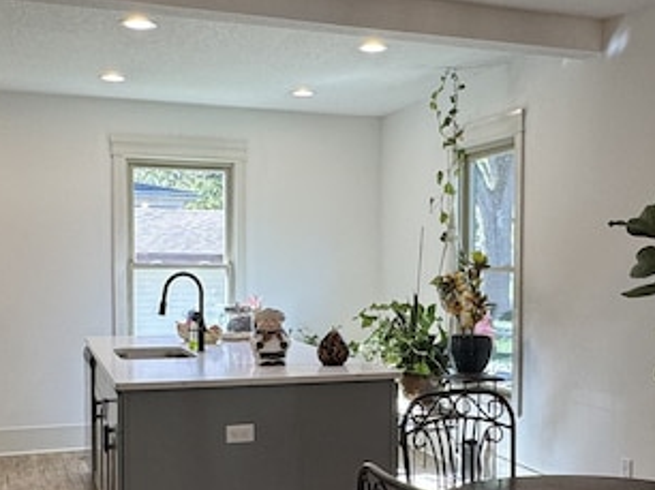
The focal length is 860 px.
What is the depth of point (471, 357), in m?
5.045
